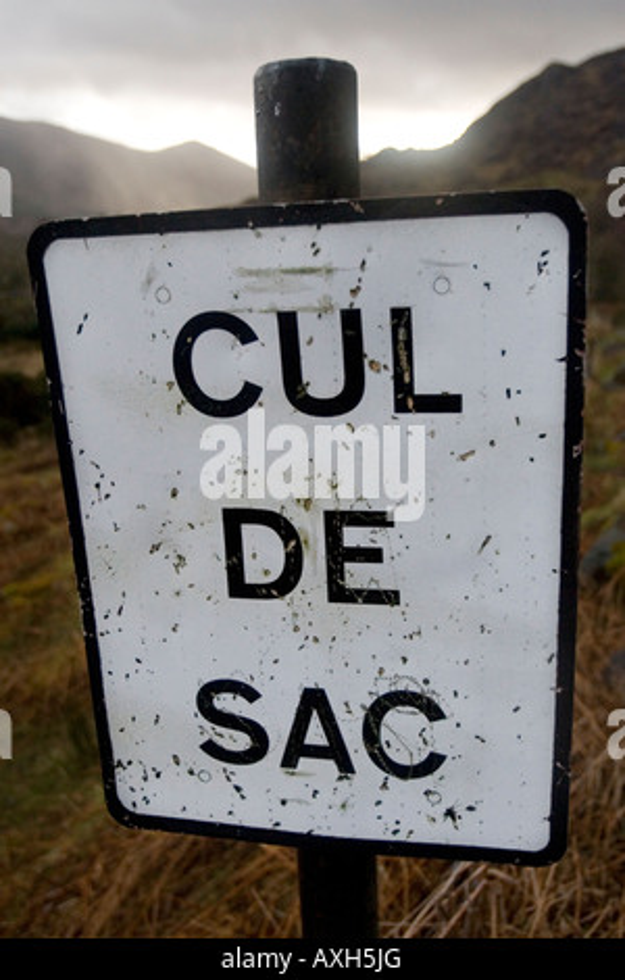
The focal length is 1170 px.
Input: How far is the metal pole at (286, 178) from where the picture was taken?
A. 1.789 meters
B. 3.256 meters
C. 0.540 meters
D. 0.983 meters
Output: D
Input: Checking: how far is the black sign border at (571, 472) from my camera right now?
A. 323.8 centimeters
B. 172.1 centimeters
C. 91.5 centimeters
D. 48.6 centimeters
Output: C
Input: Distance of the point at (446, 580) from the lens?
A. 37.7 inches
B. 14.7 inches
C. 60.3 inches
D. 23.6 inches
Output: A
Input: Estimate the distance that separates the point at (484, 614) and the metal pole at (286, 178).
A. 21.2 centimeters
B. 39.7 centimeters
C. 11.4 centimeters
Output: B
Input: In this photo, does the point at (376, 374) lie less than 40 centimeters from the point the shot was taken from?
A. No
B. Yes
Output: A
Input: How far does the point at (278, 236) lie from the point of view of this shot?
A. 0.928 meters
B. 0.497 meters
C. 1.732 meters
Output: A
